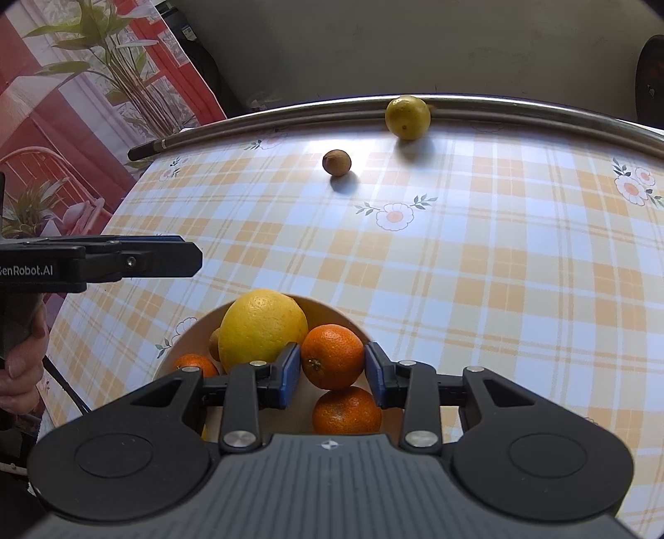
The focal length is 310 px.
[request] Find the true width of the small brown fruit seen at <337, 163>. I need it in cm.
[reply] Side to side, the width of the small brown fruit seen at <337, 163> is about 2.7 cm.
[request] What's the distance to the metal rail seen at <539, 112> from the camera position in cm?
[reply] In this image, the depth of the metal rail seen at <539, 112> is roughly 23.1 cm.
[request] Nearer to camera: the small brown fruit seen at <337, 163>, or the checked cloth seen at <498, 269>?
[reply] Of the small brown fruit seen at <337, 163> and the checked cloth seen at <498, 269>, the shallower in depth is the checked cloth.
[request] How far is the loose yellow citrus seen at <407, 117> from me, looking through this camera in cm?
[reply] The estimated depth of the loose yellow citrus seen at <407, 117> from the camera is 26.5 cm.
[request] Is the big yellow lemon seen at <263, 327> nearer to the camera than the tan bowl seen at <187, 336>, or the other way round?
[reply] Looking at the tan bowl seen at <187, 336> and the big yellow lemon seen at <263, 327>, what sits nearer the lens is the big yellow lemon.
